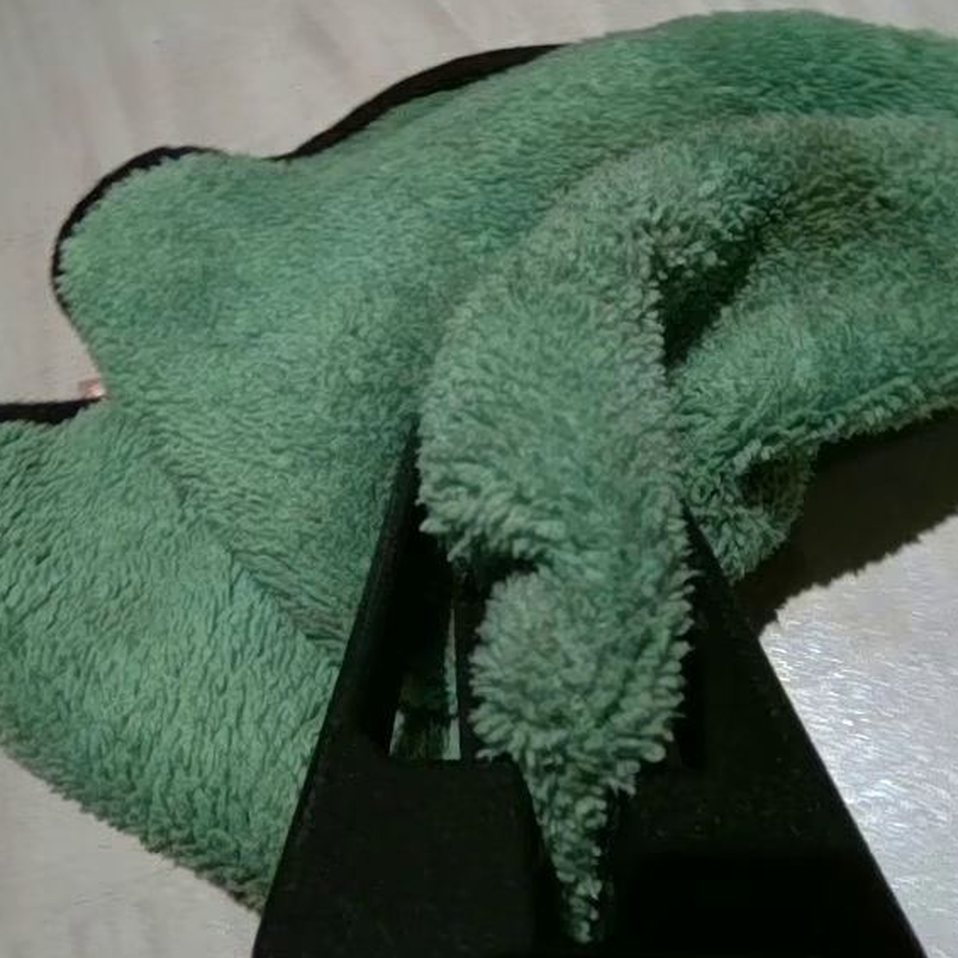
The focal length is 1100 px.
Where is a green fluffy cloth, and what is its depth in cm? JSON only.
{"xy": [721, 241], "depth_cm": 12.0}
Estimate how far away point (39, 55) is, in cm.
24.6
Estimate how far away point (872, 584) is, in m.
0.15
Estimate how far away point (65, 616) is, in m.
0.14
